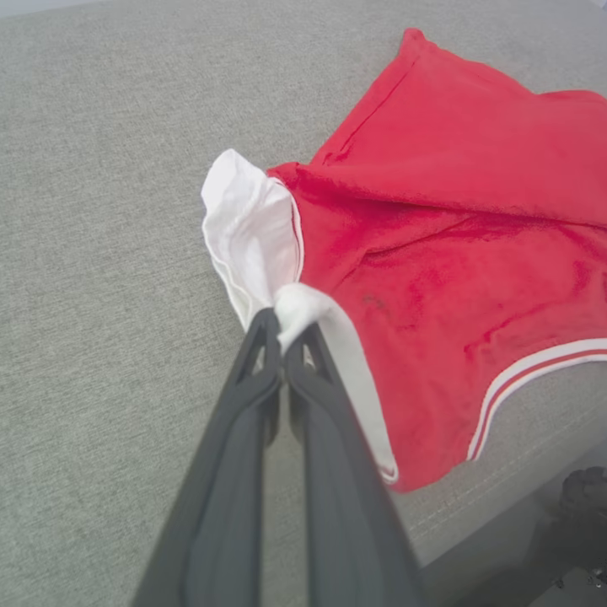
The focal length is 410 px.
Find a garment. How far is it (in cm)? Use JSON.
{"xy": [462, 252], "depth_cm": 26.3}
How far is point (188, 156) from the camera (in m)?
0.270
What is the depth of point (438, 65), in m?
0.350
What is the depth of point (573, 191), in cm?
28.1
